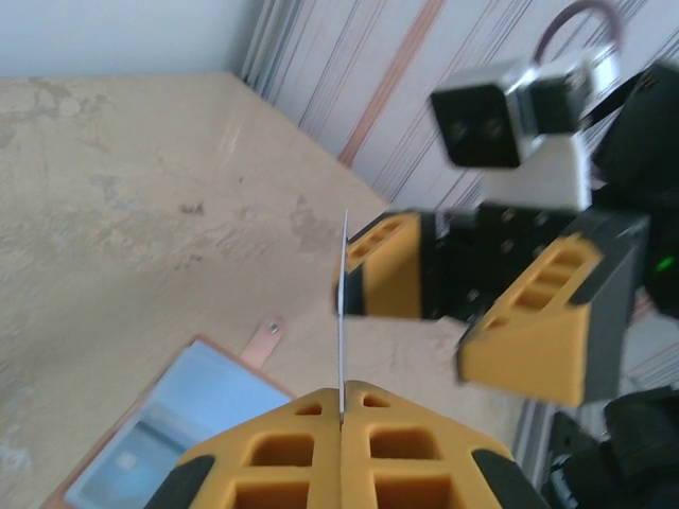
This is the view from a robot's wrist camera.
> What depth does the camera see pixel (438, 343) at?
Its depth is about 50.6 centimeters.
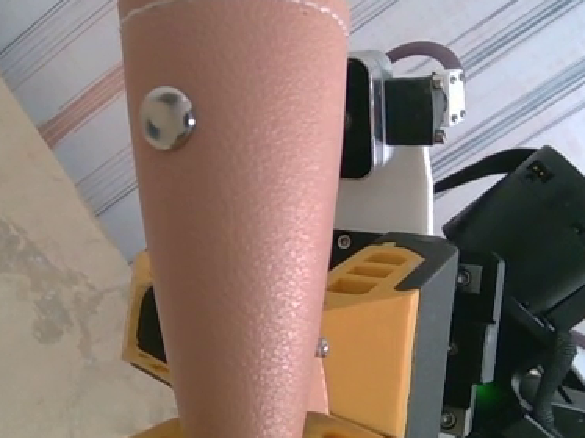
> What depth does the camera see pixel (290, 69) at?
Its depth is about 6.4 centimeters.
